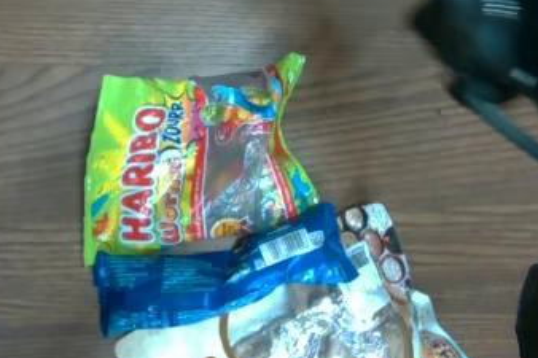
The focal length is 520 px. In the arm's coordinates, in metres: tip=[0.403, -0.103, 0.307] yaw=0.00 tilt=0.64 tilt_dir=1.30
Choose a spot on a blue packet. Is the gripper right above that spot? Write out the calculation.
Blue packet: at (161, 290)
Going straight down, the gripper lands at: (157, 217)
Gap right in the picture ≈ 0.004 m
Gap up in the picture ≈ -0.050 m
Picture right, in the arm's axes = (cos(yaw), sin(yaw)) = (cos(0.00), sin(0.00)) = (1.000, 0.000)
Picture up, in the arm's axes = (-sin(yaw), cos(yaw)) = (0.000, 1.000)
Move = gap right * picture right + gap up * picture up = 0.004 * (1.000, 0.000) + (-0.050) * (0.000, 1.000) = (0.004, -0.050) m
Target = tip + move = (0.403, -0.103) + (0.004, -0.050) = (0.407, -0.153) m
Length of the move = sqrt(0.004^2 + (-0.050)^2) = 0.050 m
Lined up (within 0.02 m)? 0.050 >= 0.02, so no
